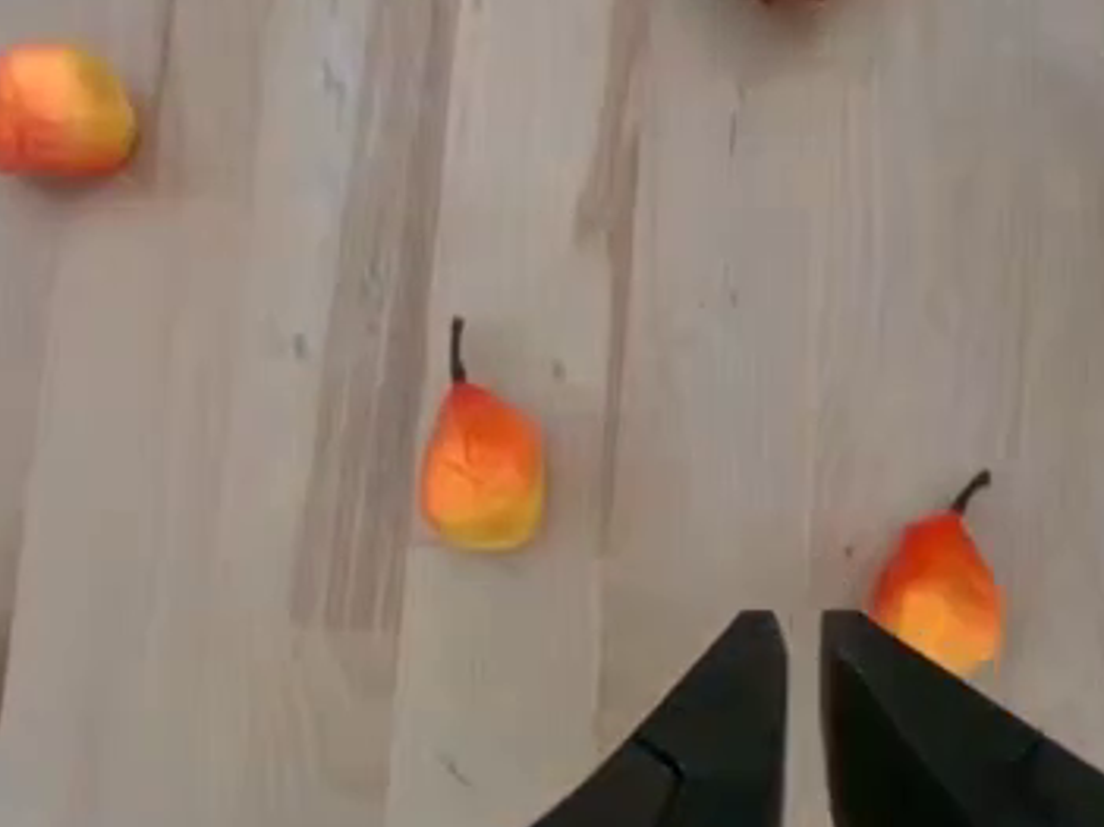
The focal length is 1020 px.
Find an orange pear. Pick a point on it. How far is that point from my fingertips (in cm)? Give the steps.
Where the fingertips would meet: pixel (795, 649), depth ≈ 10.9 cm
Orange pear: pixel (942, 589), depth ≈ 20.7 cm
Forward = object depth - fingertip depth = 20.7 - 10.9 = 9.8 cm
Right of the fingertips ≈ 4.0 cm
Down from the fingertips ≈ 0.5 cm
Distance = √(forward² + right² + down²) = √(9.8² + 4.0² + 0.5²) = 10.6 cm
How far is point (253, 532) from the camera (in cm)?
23.9
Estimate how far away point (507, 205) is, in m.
0.244
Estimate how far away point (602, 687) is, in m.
0.233
